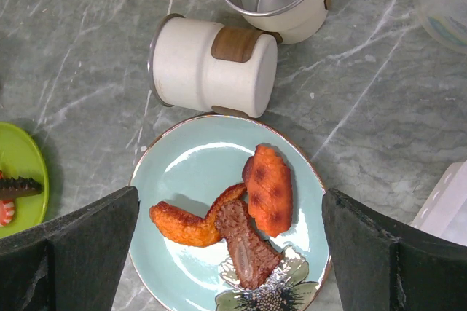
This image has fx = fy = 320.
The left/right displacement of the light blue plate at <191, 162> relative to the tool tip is four centimetres to the left.
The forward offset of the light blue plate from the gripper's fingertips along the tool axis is eleven centimetres.
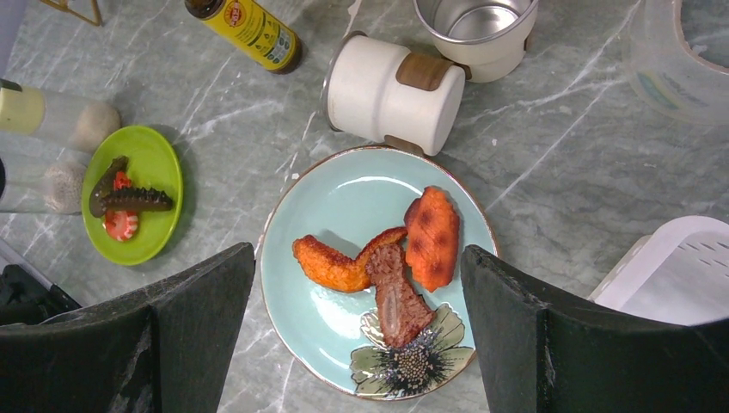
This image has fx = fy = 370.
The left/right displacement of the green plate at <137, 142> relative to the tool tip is twenty-five centimetres to the left.
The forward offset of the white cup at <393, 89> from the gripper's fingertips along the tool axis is fourteen centimetres.
